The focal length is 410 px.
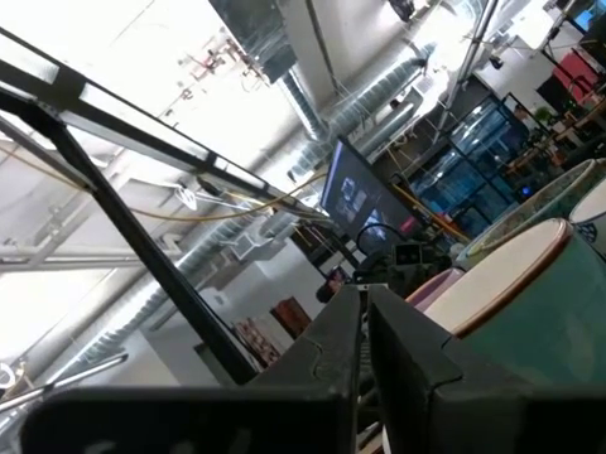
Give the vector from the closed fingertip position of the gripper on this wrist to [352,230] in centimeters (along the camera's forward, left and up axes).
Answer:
(146.4, -17.8, 0.7)

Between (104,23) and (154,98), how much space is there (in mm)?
677

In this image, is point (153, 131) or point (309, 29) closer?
point (153, 131)

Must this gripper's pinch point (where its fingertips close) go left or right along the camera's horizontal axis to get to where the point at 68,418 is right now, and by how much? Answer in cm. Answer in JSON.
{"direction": "left", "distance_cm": 3.7}

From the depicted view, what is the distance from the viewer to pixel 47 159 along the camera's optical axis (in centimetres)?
83.8

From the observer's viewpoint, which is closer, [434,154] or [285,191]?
[285,191]

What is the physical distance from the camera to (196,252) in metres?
4.841

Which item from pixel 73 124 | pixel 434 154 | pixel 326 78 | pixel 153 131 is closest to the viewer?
pixel 73 124

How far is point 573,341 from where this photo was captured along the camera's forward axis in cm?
13.4

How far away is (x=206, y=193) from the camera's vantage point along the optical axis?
4248 mm

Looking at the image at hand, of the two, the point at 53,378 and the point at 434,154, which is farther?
the point at 434,154

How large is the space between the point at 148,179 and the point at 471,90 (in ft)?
13.919

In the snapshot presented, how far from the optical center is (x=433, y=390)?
0.060 meters

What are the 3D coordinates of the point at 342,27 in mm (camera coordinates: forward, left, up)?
(3735, -370, 1838)

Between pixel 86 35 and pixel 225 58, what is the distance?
1.036m

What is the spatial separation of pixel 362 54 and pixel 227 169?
2.417 meters

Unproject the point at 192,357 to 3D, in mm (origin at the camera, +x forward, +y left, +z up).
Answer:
(5434, 1445, -1721)

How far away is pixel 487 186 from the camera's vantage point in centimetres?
521.1

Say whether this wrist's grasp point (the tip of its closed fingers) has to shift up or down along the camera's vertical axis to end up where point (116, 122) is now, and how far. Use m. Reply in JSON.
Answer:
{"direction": "up", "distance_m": 0.475}

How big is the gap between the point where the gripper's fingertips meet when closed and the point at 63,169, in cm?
90.4

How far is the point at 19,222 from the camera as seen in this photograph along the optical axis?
3.105 metres

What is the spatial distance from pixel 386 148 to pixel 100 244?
360.9cm

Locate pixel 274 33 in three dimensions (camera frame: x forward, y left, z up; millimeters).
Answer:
(2684, 182, 1266)

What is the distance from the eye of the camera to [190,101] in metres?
3.104

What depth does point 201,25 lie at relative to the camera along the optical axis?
2655mm

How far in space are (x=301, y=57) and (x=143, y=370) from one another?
3.988 m

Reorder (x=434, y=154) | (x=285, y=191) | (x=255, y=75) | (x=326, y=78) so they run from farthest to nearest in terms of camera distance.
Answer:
(x=434, y=154), (x=285, y=191), (x=326, y=78), (x=255, y=75)
